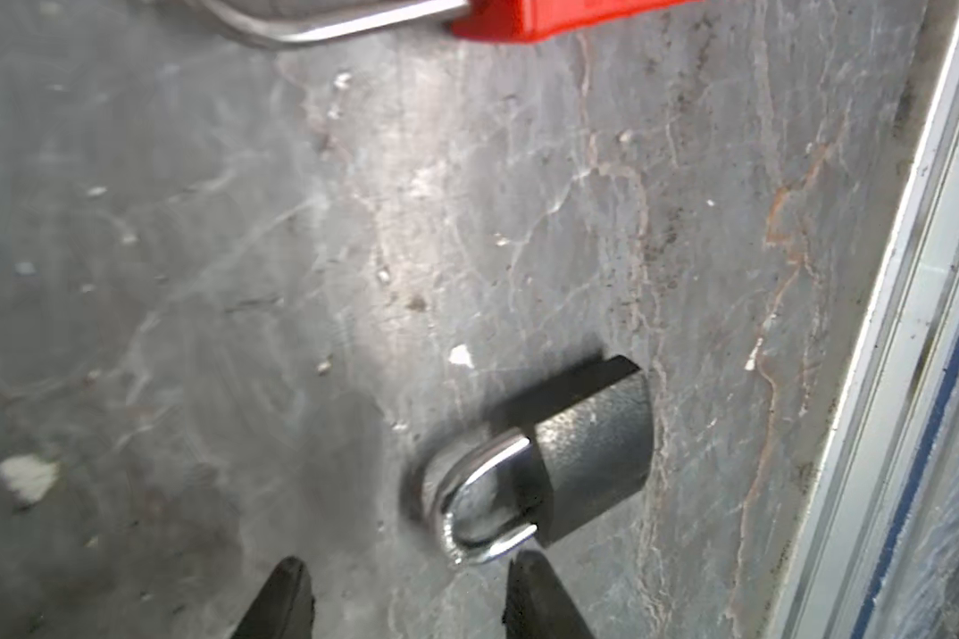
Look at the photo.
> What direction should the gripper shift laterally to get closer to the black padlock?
right
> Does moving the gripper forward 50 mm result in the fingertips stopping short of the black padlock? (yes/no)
no
